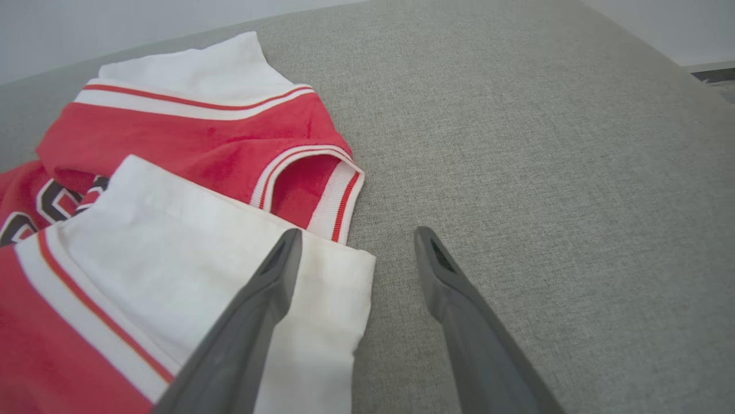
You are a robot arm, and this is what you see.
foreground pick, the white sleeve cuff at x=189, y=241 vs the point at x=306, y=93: white sleeve cuff at x=189, y=241
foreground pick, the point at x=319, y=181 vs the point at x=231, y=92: point at x=319, y=181
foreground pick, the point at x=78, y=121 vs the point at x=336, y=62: point at x=78, y=121
